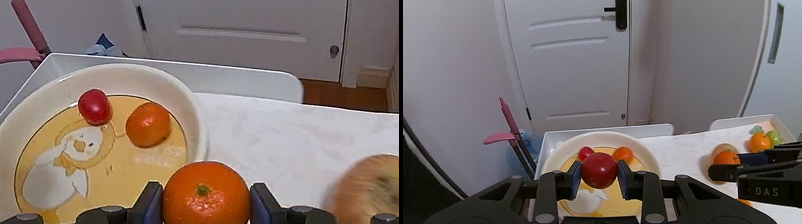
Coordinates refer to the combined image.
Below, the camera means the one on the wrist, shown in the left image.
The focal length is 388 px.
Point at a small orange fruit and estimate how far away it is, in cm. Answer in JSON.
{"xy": [148, 124], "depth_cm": 31.5}
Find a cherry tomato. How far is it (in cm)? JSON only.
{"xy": [93, 106], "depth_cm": 34.8}
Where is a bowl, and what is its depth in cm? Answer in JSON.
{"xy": [7, 145], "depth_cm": 32.9}
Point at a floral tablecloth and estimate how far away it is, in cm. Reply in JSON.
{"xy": [302, 145], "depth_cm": 31.9}
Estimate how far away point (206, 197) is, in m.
0.125
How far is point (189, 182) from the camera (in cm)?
13.0
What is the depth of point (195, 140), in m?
0.306
